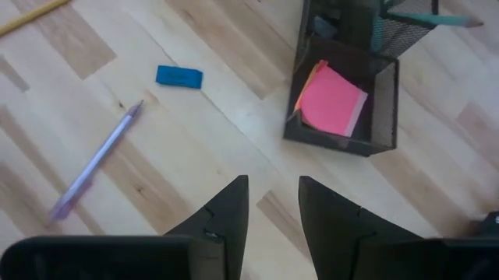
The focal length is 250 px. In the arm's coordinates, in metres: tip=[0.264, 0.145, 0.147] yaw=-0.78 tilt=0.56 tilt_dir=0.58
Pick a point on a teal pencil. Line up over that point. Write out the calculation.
Teal pencil: at (424, 19)
Going straight down, the gripper lands at: (239, 187)
Error right in the picture ≈ 0.156 m
Error up in the picture ≈ 0.150 m
Picture right, in the arm's axes = (cos(yaw), sin(yaw)) = (cos(-0.78), sin(-0.78)) = (0.711, -0.703)
Picture up, in the arm's axes = (-sin(yaw), cos(yaw)) = (0.703, 0.711)
Move = error right * picture right + error up * picture up = 0.156 * (0.711, -0.703) + 0.150 * (0.703, 0.711) = (0.216, -0.003) m
New position = tip + move = (0.264, 0.145) + (0.216, -0.003) = (0.480, 0.142) m
Length of the move = sqrt(0.216^2 + (-0.003)^2) = 0.216 m
Lined up to begin with (within 0.02 m)? 0.216 >= 0.02, so no
